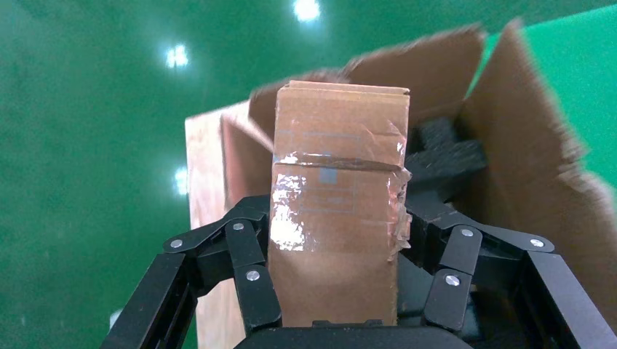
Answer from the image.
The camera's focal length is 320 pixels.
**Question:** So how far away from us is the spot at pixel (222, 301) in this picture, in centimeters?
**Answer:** 48.6cm

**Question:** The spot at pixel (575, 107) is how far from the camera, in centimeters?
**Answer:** 43.1cm

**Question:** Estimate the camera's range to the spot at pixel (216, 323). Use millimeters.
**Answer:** 483mm

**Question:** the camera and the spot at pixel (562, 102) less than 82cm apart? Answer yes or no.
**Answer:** yes

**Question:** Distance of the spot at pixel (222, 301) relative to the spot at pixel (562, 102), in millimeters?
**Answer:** 570mm

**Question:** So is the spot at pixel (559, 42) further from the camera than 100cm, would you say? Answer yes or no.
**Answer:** no

